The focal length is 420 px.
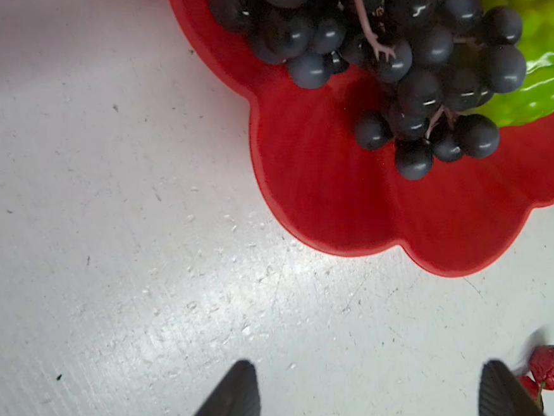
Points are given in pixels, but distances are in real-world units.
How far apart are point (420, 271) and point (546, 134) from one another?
10.9 cm

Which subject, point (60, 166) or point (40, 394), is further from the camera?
point (40, 394)

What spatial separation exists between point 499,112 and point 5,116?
0.20m

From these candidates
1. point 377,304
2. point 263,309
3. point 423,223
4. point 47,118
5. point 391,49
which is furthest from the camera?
point 377,304

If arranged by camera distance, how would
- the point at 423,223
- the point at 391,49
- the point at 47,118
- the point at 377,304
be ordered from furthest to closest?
the point at 377,304, the point at 423,223, the point at 47,118, the point at 391,49

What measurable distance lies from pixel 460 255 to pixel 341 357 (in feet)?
0.30

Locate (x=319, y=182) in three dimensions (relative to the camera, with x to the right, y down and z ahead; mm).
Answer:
(20, -11, 185)

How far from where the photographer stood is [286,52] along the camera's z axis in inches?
5.51

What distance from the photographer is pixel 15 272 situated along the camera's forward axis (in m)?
0.19

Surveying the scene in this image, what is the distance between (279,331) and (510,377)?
16.1 cm

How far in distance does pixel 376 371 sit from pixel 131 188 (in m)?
0.17

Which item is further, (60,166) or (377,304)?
(377,304)

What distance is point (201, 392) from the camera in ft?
0.75

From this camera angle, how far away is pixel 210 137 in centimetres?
19.6

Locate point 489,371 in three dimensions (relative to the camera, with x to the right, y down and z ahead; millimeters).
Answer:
(45, 32, 87)

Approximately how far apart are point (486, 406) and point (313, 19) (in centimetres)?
11.4

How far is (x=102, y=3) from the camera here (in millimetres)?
170

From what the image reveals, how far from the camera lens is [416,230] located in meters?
0.20

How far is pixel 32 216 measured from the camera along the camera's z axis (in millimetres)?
184

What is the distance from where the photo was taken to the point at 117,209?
193 mm

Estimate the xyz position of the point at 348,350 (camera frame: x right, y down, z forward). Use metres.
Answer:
(0.044, 0.076, 0.254)

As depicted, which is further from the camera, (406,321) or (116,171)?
(406,321)

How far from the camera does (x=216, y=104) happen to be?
193mm
